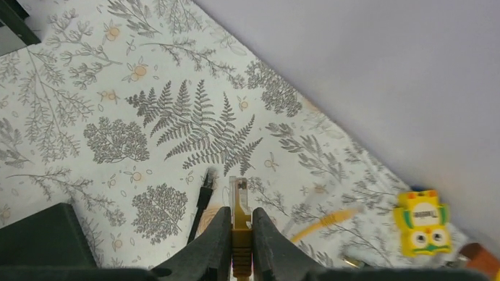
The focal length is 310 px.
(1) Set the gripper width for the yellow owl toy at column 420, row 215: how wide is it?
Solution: ~5.3 cm
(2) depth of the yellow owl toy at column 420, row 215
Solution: ~33.8 cm
